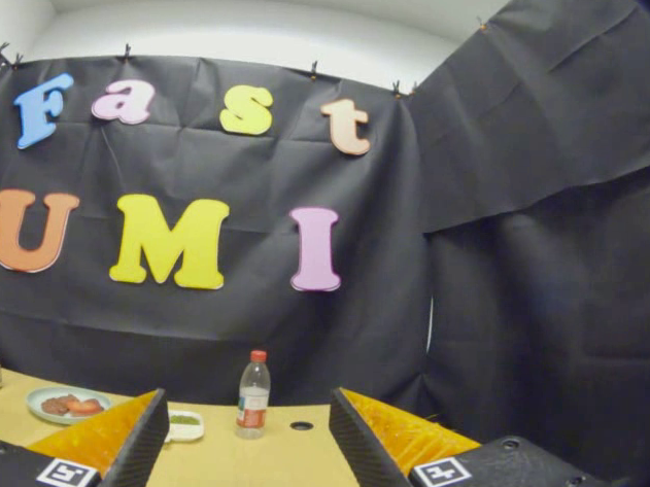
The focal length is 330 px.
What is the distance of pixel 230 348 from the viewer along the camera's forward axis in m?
0.933

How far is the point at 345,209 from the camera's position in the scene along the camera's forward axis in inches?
45.31

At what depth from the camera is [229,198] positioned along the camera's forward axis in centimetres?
104.5

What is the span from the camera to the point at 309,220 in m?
1.112

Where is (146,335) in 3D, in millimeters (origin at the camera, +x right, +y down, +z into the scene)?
(-515, 317, 845)

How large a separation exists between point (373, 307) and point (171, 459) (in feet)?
2.733

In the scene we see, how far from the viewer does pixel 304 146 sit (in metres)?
1.169

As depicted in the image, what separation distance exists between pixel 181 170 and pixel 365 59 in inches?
42.66

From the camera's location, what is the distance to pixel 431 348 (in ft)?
3.502

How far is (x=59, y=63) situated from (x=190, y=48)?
60.0 cm

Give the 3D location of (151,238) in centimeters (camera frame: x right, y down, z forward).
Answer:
(-52.8, -1.9, 92.4)

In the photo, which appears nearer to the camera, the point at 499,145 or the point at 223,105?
the point at 499,145

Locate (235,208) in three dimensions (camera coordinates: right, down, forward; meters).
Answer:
(-0.288, -0.132, 1.047)

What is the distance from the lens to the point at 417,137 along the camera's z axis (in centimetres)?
128.7

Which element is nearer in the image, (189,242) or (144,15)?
(189,242)

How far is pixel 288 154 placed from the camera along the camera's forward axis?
3.760 feet

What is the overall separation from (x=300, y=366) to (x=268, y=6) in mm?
1946

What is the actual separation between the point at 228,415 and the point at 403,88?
1.631 metres

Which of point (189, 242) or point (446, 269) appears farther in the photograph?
point (446, 269)

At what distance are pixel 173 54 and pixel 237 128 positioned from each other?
0.534 m

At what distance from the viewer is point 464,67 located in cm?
98.4
